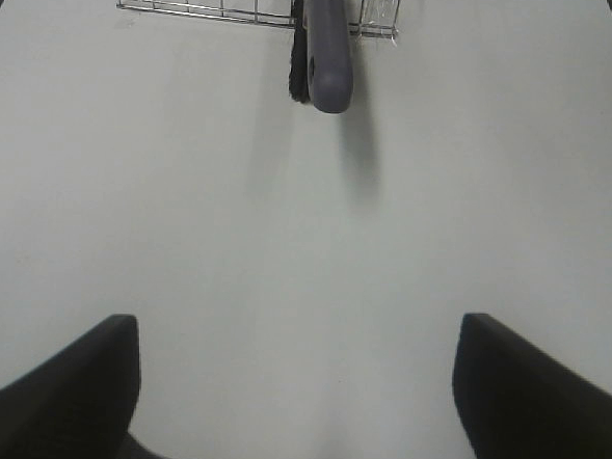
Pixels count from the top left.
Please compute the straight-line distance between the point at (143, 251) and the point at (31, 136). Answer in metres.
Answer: 0.155 m
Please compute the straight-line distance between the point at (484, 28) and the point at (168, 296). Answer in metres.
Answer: 0.437 m
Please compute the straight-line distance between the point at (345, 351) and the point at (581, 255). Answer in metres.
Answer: 0.202 m
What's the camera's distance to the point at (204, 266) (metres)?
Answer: 0.377 m
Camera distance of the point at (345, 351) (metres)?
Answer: 0.350 m
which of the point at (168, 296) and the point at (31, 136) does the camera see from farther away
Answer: The point at (31, 136)
